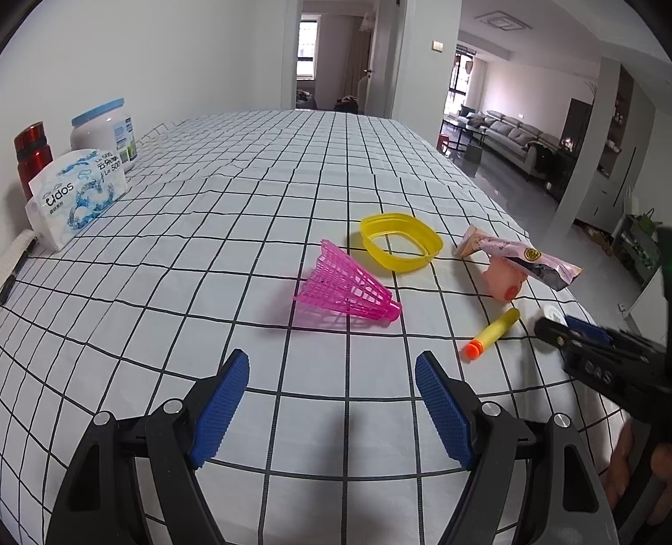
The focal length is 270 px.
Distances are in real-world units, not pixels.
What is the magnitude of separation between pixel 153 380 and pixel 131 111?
804 mm

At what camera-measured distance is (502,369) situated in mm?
159

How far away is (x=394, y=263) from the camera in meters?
0.221

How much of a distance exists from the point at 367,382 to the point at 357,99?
3893 mm

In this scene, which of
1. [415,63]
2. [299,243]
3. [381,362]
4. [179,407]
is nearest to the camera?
[179,407]

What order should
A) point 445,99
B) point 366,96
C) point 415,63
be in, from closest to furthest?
point 415,63, point 445,99, point 366,96

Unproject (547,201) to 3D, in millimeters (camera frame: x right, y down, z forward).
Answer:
(2936, -1020, 2811)

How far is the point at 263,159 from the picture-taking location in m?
0.415

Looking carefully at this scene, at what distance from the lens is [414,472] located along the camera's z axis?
10.9 cm

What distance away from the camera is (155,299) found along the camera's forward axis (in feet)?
0.583

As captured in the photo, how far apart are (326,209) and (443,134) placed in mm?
4484

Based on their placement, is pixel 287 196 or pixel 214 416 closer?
pixel 214 416

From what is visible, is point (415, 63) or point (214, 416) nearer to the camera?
point (214, 416)

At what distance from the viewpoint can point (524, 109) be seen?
3711 millimetres

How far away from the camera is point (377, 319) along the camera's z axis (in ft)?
0.594

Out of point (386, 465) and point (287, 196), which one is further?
point (287, 196)

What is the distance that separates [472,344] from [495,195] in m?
3.006

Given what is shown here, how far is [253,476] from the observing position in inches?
3.99

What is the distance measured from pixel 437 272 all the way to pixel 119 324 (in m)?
0.272

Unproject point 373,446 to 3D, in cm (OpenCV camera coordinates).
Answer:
(2.0, 9.2, 12.0)

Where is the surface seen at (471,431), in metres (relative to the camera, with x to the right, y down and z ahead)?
(0.040, 0.047, 0.062)

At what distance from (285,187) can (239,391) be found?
11.22 inches

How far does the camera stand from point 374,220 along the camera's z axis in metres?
0.258
